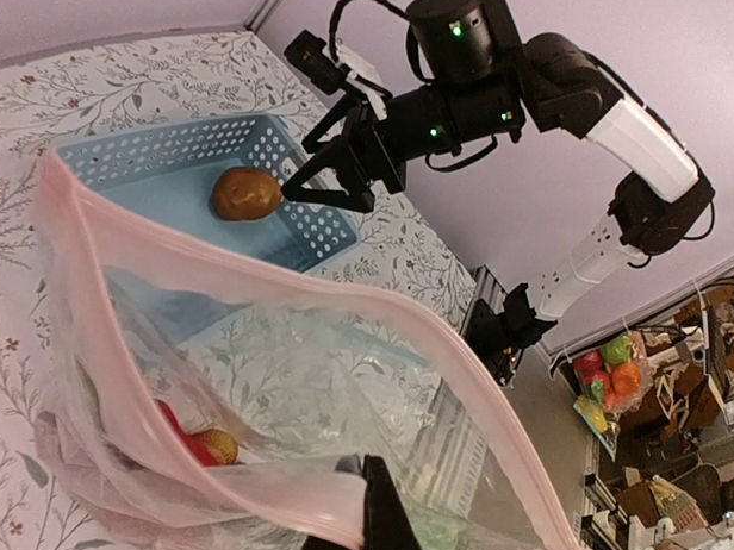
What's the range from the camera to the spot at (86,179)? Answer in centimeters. The depth is 32.3cm.
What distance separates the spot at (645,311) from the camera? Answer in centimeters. That's 74.2cm.
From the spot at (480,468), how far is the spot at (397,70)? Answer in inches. 28.2in or so.
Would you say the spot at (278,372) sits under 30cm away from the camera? No.
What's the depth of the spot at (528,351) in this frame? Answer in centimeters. About 82.0cm.
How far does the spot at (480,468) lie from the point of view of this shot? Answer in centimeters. Roughly 54.7cm from the viewpoint.
